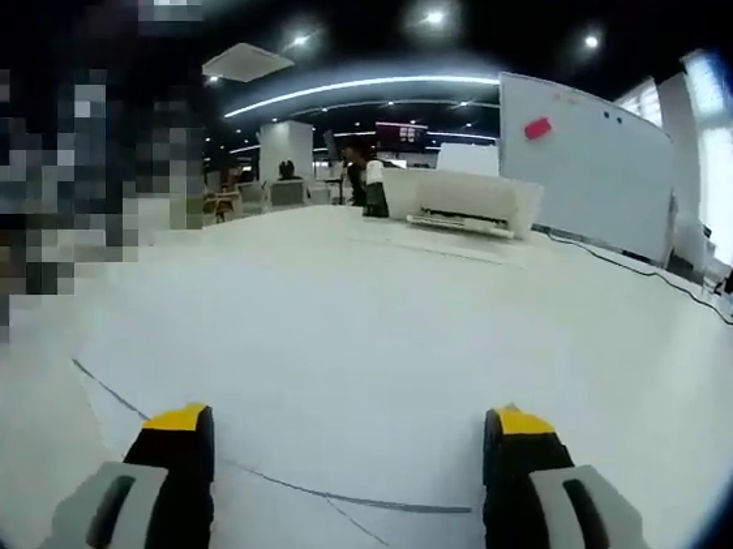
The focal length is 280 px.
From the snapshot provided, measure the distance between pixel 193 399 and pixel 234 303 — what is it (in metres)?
0.125

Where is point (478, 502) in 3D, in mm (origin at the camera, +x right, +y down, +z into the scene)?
(45, 86, 71)

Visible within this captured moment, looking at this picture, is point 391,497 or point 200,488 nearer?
point 200,488

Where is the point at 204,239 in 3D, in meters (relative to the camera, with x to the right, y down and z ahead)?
(-0.340, -0.079, 0.504)

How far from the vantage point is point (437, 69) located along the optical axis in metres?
3.017

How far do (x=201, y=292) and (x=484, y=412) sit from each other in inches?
10.56

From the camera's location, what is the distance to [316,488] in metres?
0.080

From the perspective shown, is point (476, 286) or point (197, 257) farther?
point (197, 257)

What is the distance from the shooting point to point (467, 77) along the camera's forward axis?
2964 mm

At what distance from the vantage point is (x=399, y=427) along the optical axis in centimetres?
11.3

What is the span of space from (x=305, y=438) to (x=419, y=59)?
4157 mm

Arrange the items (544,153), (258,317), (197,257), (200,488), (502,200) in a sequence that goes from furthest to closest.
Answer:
(544,153)
(502,200)
(197,257)
(258,317)
(200,488)

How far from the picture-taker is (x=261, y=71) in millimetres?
2595

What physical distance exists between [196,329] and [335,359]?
0.376 feet

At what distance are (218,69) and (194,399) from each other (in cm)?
376.4

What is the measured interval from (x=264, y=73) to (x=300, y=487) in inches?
156.70

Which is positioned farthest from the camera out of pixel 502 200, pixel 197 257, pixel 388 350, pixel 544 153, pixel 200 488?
pixel 544 153

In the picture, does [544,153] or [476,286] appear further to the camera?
[544,153]

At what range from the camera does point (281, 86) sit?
3.570m

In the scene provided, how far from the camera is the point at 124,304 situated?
207 millimetres

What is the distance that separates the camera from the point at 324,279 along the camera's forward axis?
294 mm

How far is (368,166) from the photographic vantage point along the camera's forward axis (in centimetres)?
80.0

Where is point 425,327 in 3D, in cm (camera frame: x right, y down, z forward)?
(4.6, 4.1, 20.5)
